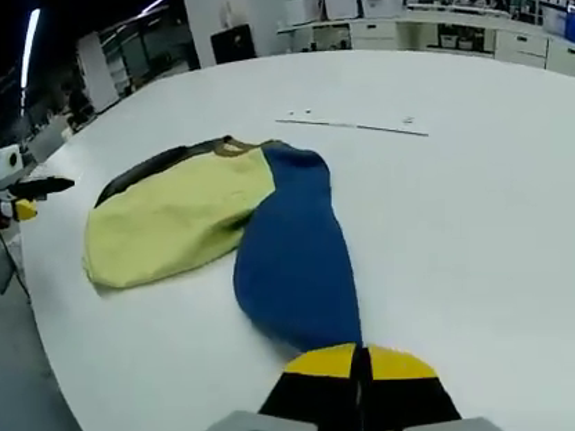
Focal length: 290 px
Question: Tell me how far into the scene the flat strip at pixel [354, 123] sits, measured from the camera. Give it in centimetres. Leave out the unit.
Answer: 46.4

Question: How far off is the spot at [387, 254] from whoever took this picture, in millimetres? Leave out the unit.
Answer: 255

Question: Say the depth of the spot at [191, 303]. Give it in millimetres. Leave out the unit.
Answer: 275

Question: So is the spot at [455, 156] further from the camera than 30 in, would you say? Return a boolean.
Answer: False

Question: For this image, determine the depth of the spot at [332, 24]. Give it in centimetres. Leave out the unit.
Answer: 204.3

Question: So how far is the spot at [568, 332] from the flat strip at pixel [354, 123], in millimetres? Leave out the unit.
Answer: 427

